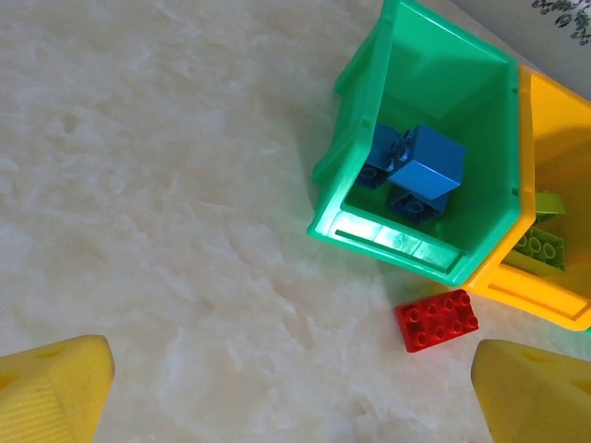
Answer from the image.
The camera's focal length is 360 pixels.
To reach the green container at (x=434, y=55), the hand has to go right.
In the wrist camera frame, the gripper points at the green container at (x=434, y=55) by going up.
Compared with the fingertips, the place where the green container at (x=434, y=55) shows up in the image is higher.
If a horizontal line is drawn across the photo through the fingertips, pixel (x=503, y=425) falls below it.
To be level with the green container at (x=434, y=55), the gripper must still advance 24 cm.
